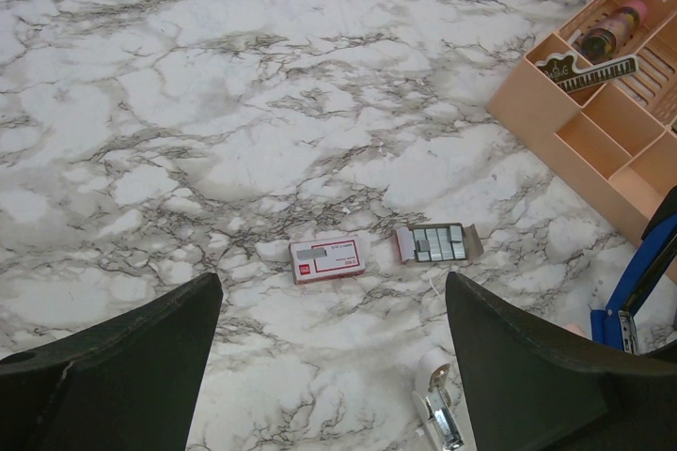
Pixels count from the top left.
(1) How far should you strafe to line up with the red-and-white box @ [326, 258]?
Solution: 1.5 centimeters left
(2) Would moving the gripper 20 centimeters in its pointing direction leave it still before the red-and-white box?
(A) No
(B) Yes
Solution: (A) No
